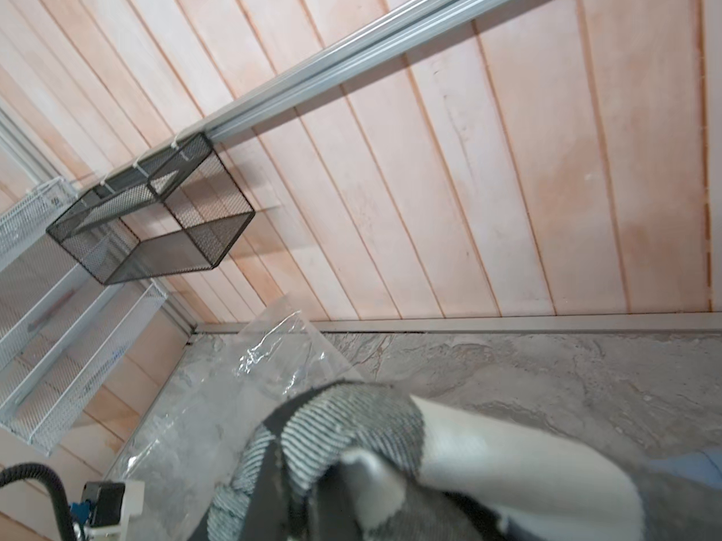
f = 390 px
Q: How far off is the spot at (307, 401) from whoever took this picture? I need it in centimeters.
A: roughly 7.9 cm
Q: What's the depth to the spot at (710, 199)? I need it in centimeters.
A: roughly 40.3 cm
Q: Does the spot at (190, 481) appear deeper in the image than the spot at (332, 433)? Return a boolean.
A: true
